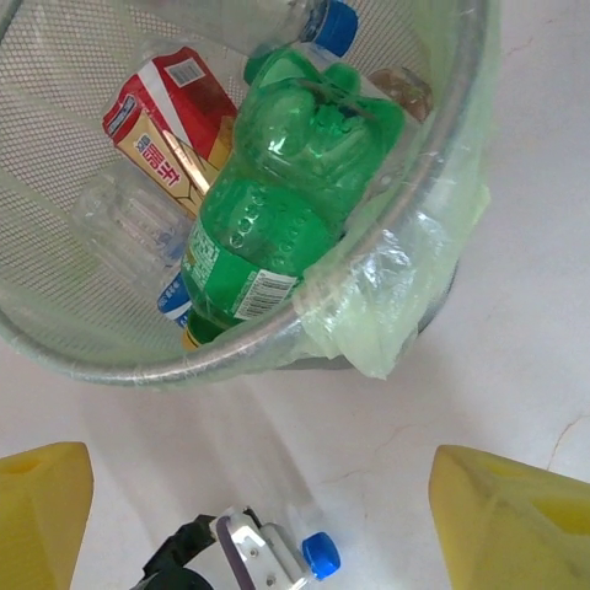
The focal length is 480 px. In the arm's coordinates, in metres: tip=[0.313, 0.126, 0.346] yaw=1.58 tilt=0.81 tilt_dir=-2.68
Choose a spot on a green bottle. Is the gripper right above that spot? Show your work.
Green bottle: at (282, 198)
Where the gripper would land: (432, 427)
Offset right in the picture ~ -0.020 m
Offset up in the picture ~ 0.087 m
Picture right, in the arm's axes = (cos(yaw), sin(yaw)) = (cos(1.58), sin(1.58)) = (-0.009, 1.000)
Picture up, in the arm's axes = (-sin(yaw), cos(yaw)) = (-1.000, -0.009)
Move = offset right * picture right + offset up * picture up = -0.020 * (-0.009, 1.000) + 0.087 * (-1.000, -0.009) = (-0.087, -0.021) m
Target = tip + move = (0.313, 0.126) + (-0.087, -0.021) = (0.226, 0.105) m
Distance to move = sqrt((-0.087)**2 + (-0.021)**2) = 0.089 m
Lined up (within 0.02 m)? 0.089 >= 0.02, so no
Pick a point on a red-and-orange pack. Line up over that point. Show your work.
Red-and-orange pack: at (172, 123)
Where the gripper would land: (432, 427)
Offset right in the picture ~ -0.087 m
Offset up in the picture ~ 0.149 m
Picture right, in the arm's axes = (cos(yaw), sin(yaw)) = (cos(1.58), sin(1.58)) = (-0.009, 1.000)
Picture up, in the arm's axes = (-sin(yaw), cos(yaw)) = (-1.000, -0.009)
Move = offset right * picture right + offset up * picture up = -0.087 * (-0.009, 1.000) + 0.149 * (-1.000, -0.009) = (-0.148, -0.088) m
Target = tip + move = (0.313, 0.126) + (-0.148, -0.088) = (0.165, 0.038) m
Distance to move = sqrt((-0.148)**2 + (-0.088)**2) = 0.172 m
Already lined up (within 0.02 m)? 0.172 >= 0.02, so no
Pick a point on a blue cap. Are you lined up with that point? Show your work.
Blue cap: at (317, 552)
Where the gripper would land: (432, 427)
Offset right in the picture ~ -0.087 m
Offset up in the picture ~ -0.093 m
Picture right, in the arm's axes = (cos(yaw), sin(yaw)) = (cos(1.58), sin(1.58)) = (-0.009, 1.000)
Picture up, in the arm's axes = (-sin(yaw), cos(yaw)) = (-1.000, -0.009)
Move = offset right * picture right + offset up * picture up = -0.087 * (-0.009, 1.000) + (-0.093) * (-1.000, -0.009) = (0.094, -0.086) m
Target = tip + move = (0.313, 0.126) + (0.094, -0.086) = (0.407, 0.040) m
Distance to move = sqrt(0.094**2 + (-0.086)**2) = 0.127 m
Lined up (within 0.02 m)? 0.127 >= 0.02, so no
